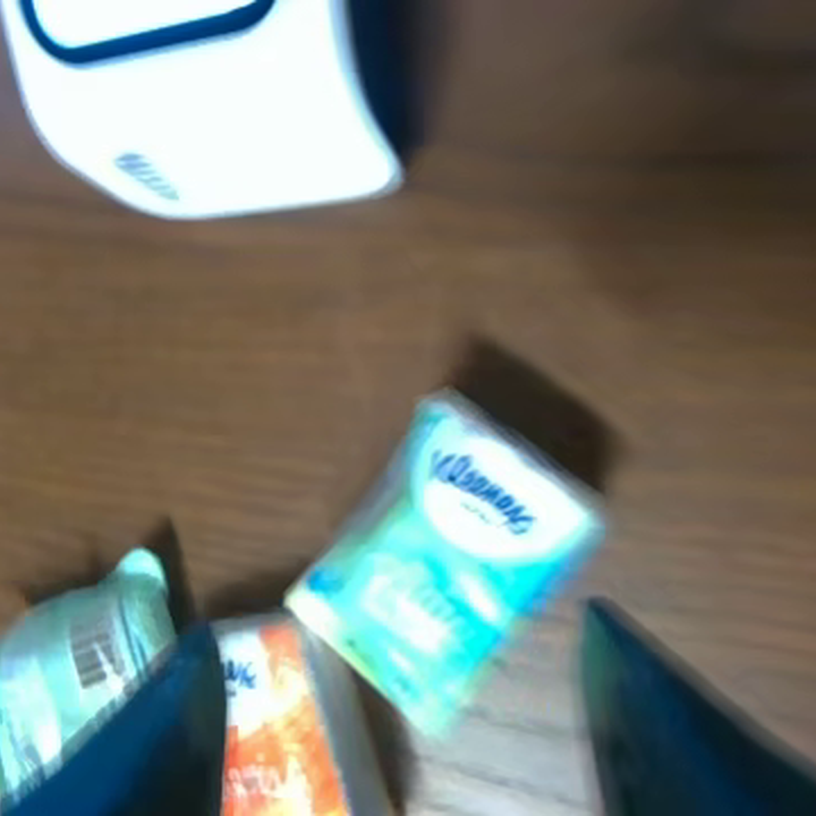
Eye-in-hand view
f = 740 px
Give an estimate of the overall length of the teal packet at 474,529. Report lengths in centimeters. Roughly is fine. Say it as you would aloud.
Seven centimetres
I want to know how far the teal packet at 474,529 is from the camera. Report lengths in centimeters. Roughly is fine. Say it as you would aloud.
Eighteen centimetres
Width across the teal packet at 474,529, please. Report lengths in centimeters. Roughly is fine. Say it as you would aloud.
Five centimetres
